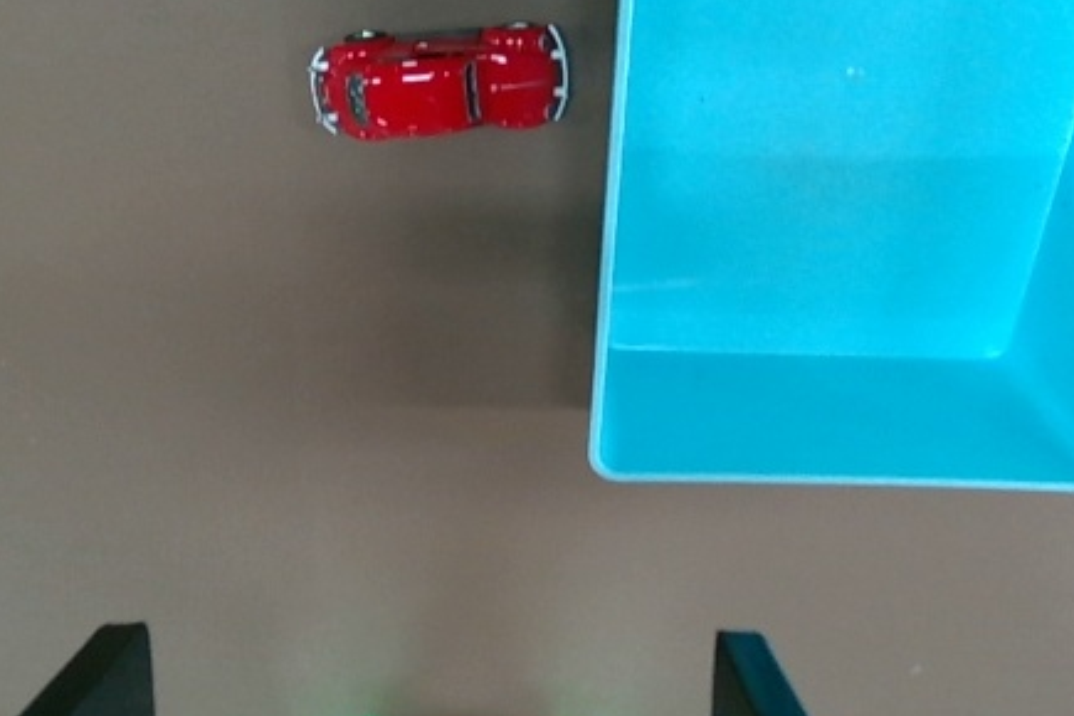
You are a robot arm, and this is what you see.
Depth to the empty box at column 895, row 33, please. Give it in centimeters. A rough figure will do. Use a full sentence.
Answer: The estimated depth of the empty box at column 895, row 33 from the camera is 44 centimeters.
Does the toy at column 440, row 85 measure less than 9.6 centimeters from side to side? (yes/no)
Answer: yes
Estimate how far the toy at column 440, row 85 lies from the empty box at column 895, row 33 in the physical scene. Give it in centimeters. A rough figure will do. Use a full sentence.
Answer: The empty box at column 895, row 33 and the toy at column 440, row 85 sit about 21 centimeters from each other.
